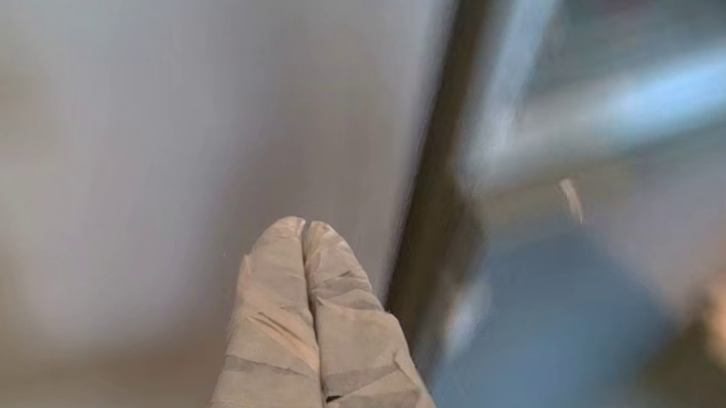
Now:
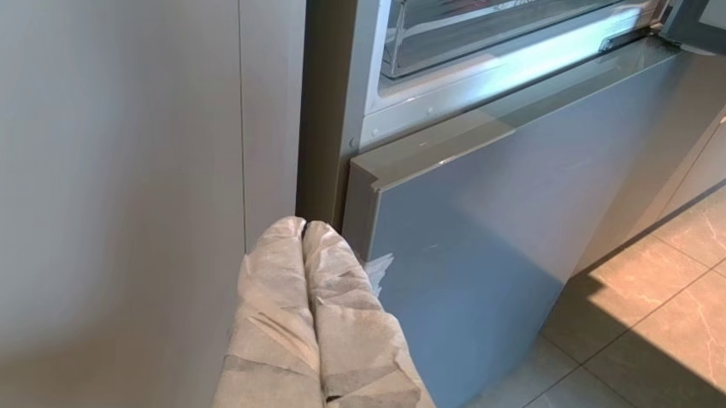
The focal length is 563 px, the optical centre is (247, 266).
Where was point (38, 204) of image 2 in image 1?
[144, 215]
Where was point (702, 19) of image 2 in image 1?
out of view
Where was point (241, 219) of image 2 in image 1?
hidden
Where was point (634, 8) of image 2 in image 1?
out of view
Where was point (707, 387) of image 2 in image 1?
out of view
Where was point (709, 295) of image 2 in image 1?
out of view
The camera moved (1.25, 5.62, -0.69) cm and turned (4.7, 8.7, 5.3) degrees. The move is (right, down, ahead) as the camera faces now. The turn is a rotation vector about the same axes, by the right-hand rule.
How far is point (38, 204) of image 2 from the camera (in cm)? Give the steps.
Match in image 1: (144, 215)
Lens distortion: small
Corrected for the turn = (144, 215) rotated by (-4.7, -8.7, -5.3) degrees = (51, 274)
Disparity in y = 274 - 204 = 70 px
Pixels from centre = 274 - 266 = 8 px
Depth = (focal length · move down - pixels from centre · move ahead) / disparity = (563 · 5.62 - 8 · (-0.69)) / 70 = (3164.06 - (-5.52)) / 70 = 3169.58 / 70 = 45.3 cm
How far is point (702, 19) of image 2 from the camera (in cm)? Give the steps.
Match in image 1: out of view, so can't triangulate
Depth by eye ≈ 72.7 cm
